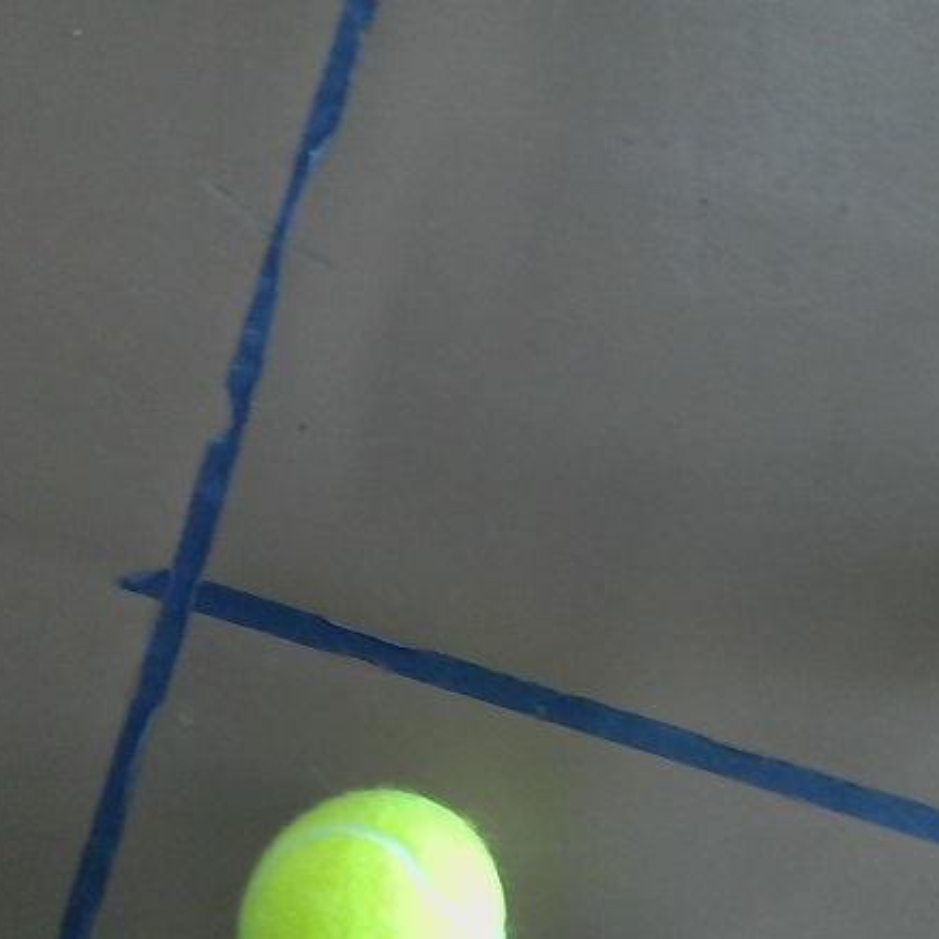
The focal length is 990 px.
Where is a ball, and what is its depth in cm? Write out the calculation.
Pixel: (371, 901)
Edge pixels: (241, 908), (504, 908)
Span in pixels = 504 - 241 = 263 px
Real span ≈ 6.6 cm
Depth = focal length × real span / span in pixels = 990 × 6.6 / 263 = 24.8 cm
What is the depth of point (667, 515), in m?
0.297
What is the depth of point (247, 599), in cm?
30.1
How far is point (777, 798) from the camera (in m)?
0.295
